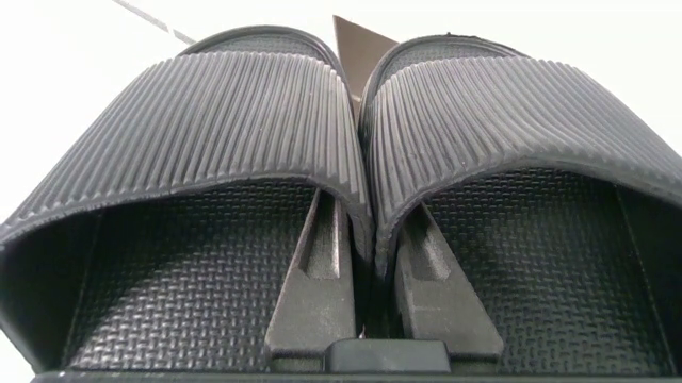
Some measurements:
Question: what's the real distance the spot at <275, 261> to the spot at <253, 229>
Report lengths in mm. Just the number.
Answer: 14

Question: Quick sanity check: the spot at <228, 217> more than 230 millimeters out from the camera? Return a boolean.
Answer: False

Question: How far away does the spot at <213, 230> sit from the point where this was shot (mm)? Just the number.
Answer: 116

Question: Quick one: depth of the spot at <147, 227> (mm)? Just the number.
Answer: 112

Question: Say the depth of the spot at <503, 269>. Report lengths in mm. Just the number.
Answer: 111

